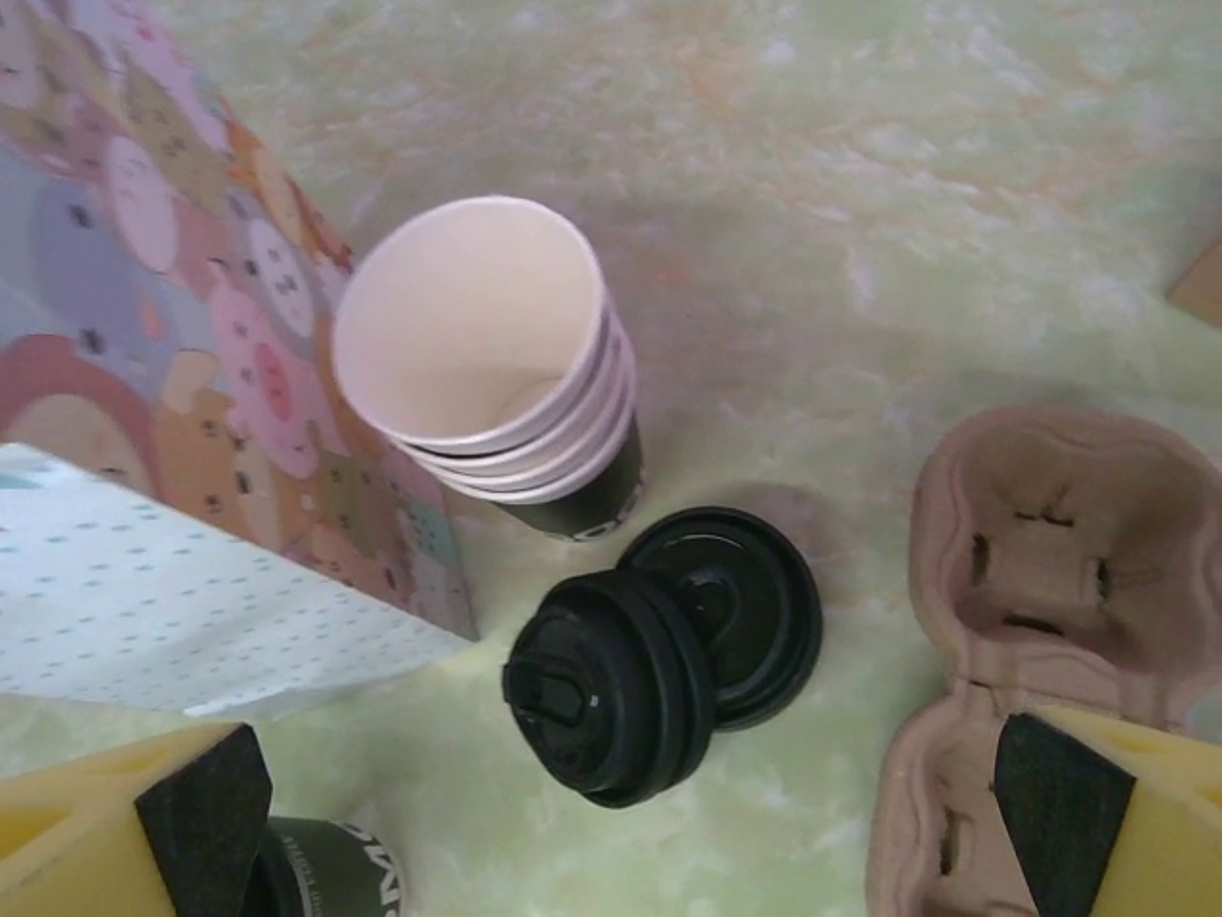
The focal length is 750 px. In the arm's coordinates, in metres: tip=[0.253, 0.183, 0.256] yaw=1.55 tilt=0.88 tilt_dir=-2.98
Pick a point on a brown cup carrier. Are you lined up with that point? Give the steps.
Brown cup carrier: at (1066, 554)
Where the gripper would land if lowered straight down: (752, 782)
Offset right in the image ≈ 0.135 m
Offset up in the image ≈ 0.082 m
Image right, in the arm's axes = (cos(yaw), sin(yaw)) = (cos(1.55), sin(1.55)) = (0.021, 1.000)
Image up, in the arm's axes = (-sin(yaw), cos(yaw)) = (-1.000, 0.021)
Move = offset right · image right + offset up · image up = 0.135 · (0.021, 1.000) + 0.082 · (-1.000, 0.021) = (-0.079, 0.137) m
New position = tip + move = (0.253, 0.183) + (-0.079, 0.137) = (0.174, 0.320) m
Length of the move = √((-0.079)² + 0.137²) = 0.158 m
Lined up (within 0.02 m)? 0.158 ≥ 0.02, so no
